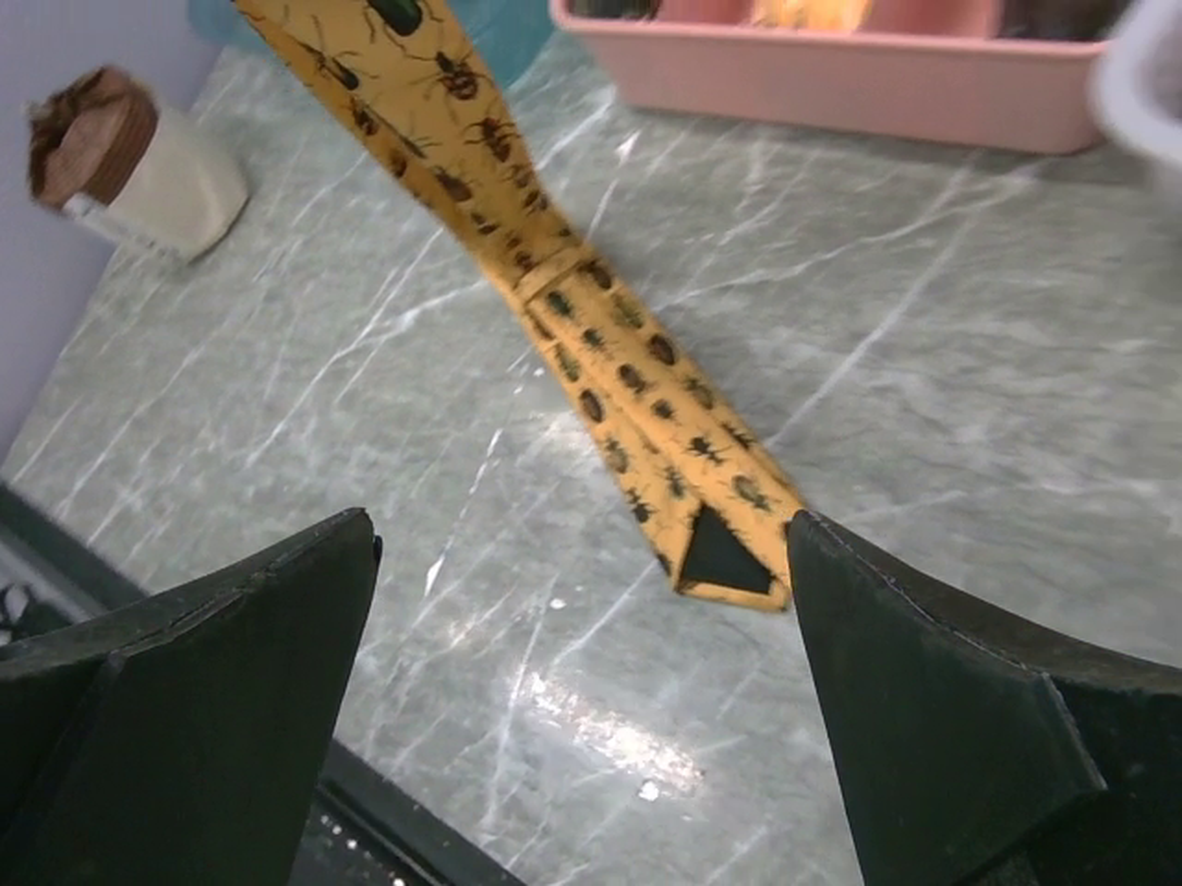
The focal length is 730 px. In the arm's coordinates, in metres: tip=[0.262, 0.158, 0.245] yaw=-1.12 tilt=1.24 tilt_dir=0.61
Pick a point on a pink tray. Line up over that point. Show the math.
Pink tray: pixel (963, 91)
Spot straight below the gripper: (798, 623)
Gap right in the image ≈ 0.107 m
Gap up in the image ≈ 0.237 m
Image right, in the arm's axes = (cos(yaw), sin(yaw)) = (cos(-1.12), sin(-1.12)) = (0.436, -0.900)
Image up, in the arm's axes = (-sin(yaw), cos(yaw)) = (0.900, 0.436)
Move = gap right × image right + gap up × image up = 0.107 × (0.436, -0.900) + 0.237 × (0.900, 0.436) = (0.260, 0.007) m
New position = tip + move = (0.262, 0.158) + (0.260, 0.007) = (0.522, 0.165) m
Distance to move = √(0.260² + 0.007²) = 0.260 m
Already lined up (within 0.02 m)? 0.260 ≥ 0.02, so no
